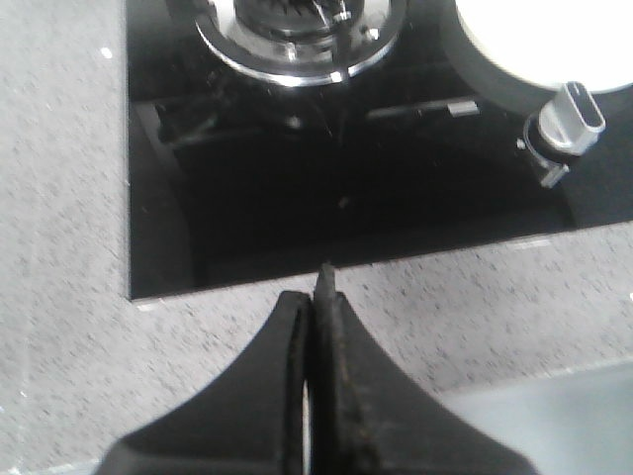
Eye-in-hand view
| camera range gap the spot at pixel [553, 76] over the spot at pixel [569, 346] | 6.6cm. |
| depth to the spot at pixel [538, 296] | 31.1cm. |
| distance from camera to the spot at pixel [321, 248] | 32.0cm. |
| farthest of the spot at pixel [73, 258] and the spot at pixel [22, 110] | The spot at pixel [22, 110]. |
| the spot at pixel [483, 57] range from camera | 39.8cm. |
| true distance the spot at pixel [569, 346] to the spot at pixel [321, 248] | 16.2cm. |
